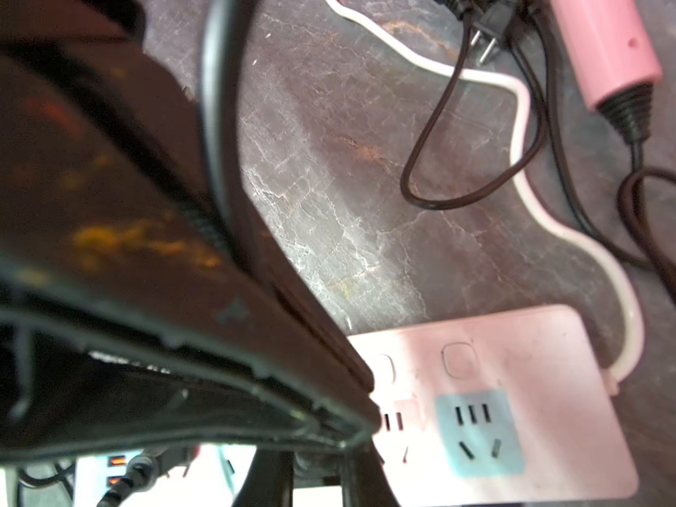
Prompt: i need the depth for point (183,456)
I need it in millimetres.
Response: Maybe 156 millimetres.

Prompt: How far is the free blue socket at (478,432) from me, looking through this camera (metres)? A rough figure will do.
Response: Estimated at 0.14 metres.

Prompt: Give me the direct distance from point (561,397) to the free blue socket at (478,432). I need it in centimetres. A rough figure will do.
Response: Roughly 4 centimetres in a straight line.

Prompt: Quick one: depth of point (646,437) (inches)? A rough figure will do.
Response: 6 inches.

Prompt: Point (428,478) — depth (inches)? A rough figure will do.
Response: 6 inches from the camera.

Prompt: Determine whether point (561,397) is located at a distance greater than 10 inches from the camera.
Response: no

